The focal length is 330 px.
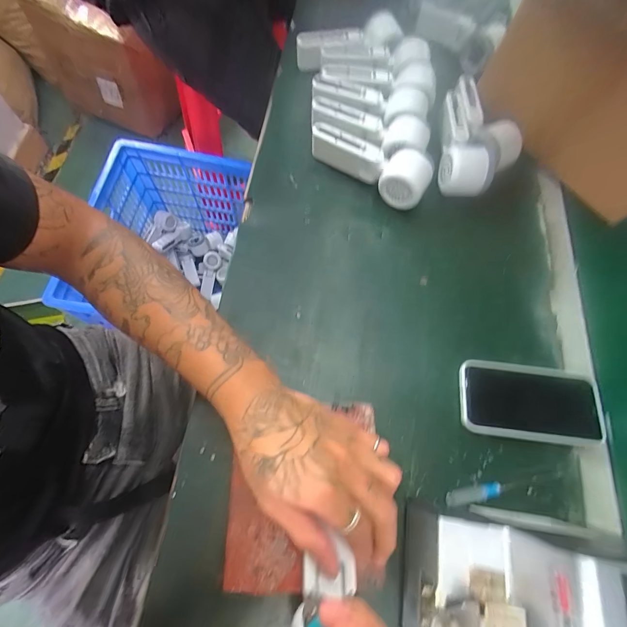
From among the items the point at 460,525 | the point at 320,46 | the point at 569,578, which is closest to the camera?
the point at 569,578

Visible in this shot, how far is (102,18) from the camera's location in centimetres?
105.4

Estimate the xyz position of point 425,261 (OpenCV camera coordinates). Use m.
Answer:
(0.140, -0.065, 0.416)

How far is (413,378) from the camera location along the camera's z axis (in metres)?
0.381

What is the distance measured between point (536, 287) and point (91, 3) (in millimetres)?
1529

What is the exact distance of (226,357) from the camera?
279 millimetres

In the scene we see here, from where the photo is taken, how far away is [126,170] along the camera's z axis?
90.0cm

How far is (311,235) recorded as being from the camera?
0.425 metres

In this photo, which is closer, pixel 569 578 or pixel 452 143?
pixel 569 578

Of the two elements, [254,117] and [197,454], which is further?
[254,117]

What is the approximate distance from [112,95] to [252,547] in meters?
1.596

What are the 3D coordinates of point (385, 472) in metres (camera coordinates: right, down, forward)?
(0.055, 0.123, 0.255)

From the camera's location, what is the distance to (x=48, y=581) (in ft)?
1.261

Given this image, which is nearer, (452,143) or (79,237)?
(79,237)

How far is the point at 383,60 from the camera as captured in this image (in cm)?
48.8

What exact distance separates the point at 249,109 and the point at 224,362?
0.665m

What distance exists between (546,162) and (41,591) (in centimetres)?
88.4

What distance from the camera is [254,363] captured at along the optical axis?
0.289 meters

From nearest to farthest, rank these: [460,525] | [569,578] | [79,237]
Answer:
[569,578], [460,525], [79,237]

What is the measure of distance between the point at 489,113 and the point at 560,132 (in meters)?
0.111

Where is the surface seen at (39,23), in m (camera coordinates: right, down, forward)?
(-0.945, -0.999, 1.139)

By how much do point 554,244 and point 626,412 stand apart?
119.6 centimetres

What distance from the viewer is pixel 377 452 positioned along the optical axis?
0.271 meters
